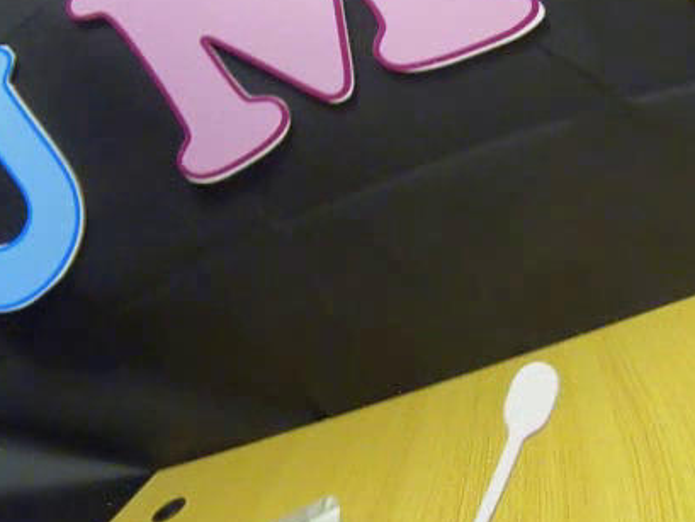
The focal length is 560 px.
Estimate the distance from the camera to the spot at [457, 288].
about 54.9 centimetres

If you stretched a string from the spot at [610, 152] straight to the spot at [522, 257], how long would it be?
about 15.1 centimetres

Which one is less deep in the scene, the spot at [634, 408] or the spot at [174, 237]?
the spot at [634, 408]

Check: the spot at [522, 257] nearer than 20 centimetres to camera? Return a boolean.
false

